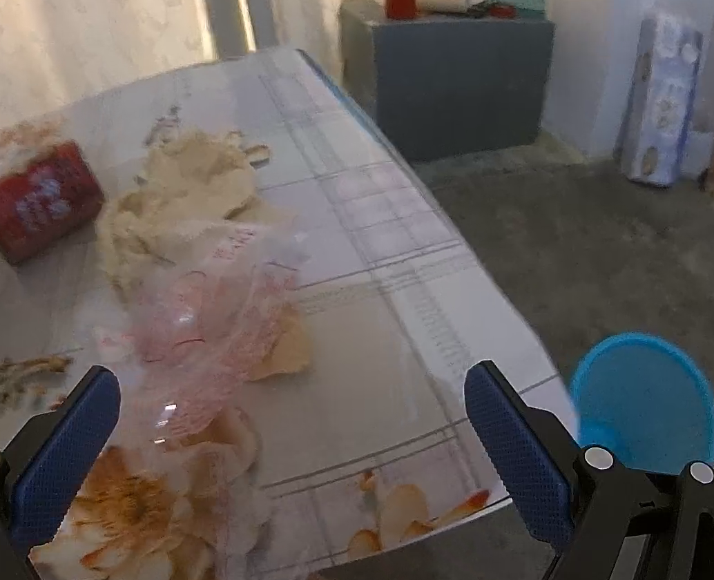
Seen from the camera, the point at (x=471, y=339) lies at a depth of 21 centimeters.
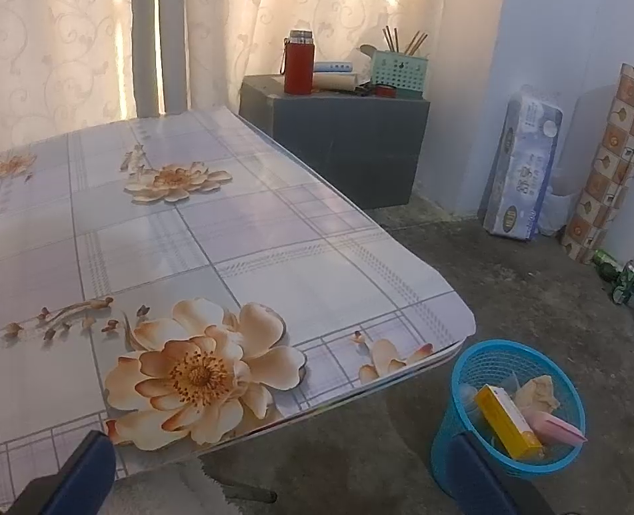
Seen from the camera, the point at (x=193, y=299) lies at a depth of 26 centimeters.
